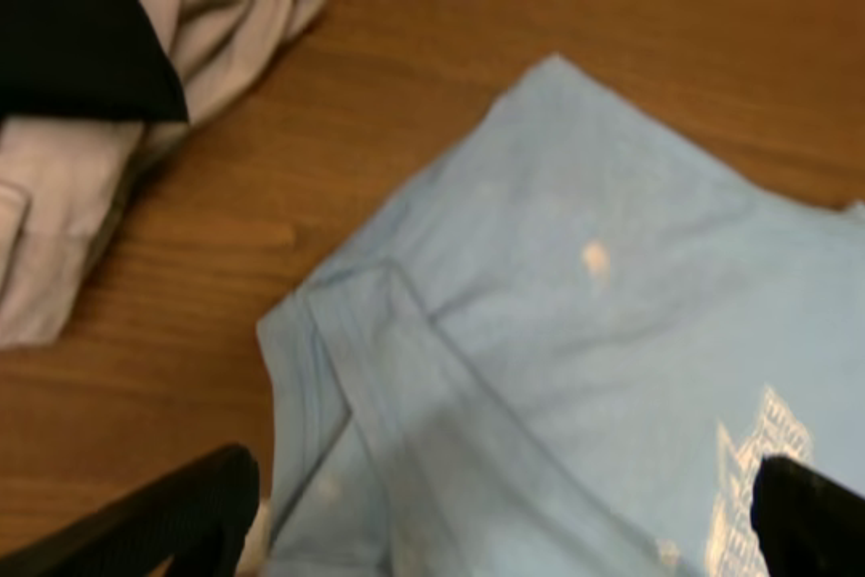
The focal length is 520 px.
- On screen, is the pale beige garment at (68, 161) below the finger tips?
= no
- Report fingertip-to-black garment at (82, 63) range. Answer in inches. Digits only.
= 5.9
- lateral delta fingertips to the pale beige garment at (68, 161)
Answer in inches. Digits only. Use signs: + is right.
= -5.6
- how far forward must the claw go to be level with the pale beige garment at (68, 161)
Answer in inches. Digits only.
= 3.8
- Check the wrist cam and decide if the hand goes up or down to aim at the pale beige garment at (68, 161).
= up
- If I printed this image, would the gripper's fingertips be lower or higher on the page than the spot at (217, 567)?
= higher
